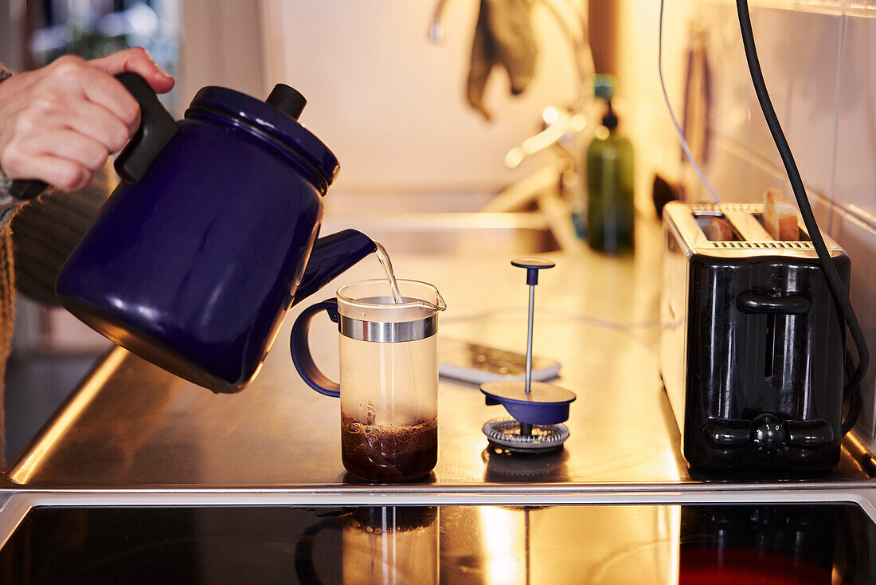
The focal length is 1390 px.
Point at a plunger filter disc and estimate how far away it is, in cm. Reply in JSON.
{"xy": [525, 442], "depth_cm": 120.7}
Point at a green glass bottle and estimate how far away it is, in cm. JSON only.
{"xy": [610, 190], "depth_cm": 207.4}
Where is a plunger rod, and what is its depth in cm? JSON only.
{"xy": [529, 356], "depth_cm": 120.4}
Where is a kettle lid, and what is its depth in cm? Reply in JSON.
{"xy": [271, 122], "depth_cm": 99.1}
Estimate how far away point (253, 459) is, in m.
1.205
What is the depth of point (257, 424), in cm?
129.2
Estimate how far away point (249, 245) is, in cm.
98.5
